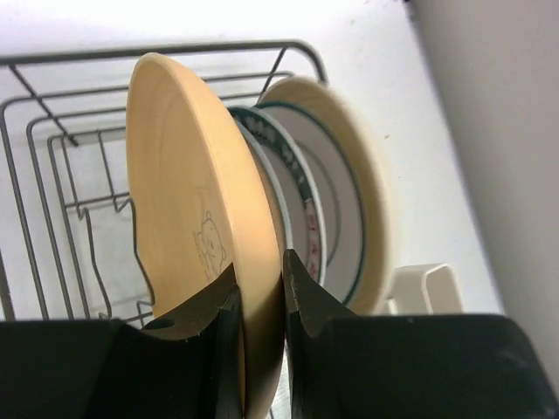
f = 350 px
What's the 3D distance the yellow plate at pixel 183,192 to the cream plate at pixel 371,183? Answer: About 12.1cm
Estimate the camera's range to the yellow plate at pixel 183,192. Answer: About 23.0cm
Guess how far the cream plate at pixel 371,183 is from the lens. Answer: About 19.7cm
